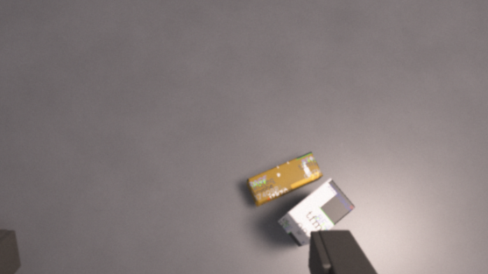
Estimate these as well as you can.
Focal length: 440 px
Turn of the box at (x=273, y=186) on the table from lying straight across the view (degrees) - 24°
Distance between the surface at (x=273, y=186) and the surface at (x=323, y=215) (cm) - 5.8 centimeters
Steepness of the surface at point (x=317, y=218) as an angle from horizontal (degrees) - 0°
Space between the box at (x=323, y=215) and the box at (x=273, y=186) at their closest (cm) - 0.8 centimeters
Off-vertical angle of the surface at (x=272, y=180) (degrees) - 90°
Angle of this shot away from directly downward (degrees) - 17°
